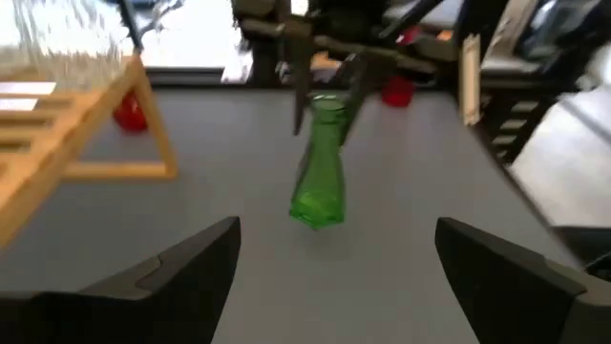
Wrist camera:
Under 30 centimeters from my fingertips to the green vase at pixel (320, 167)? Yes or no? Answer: yes
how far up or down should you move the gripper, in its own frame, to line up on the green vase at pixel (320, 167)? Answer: down: 3.3 centimeters
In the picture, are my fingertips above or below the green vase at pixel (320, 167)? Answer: below
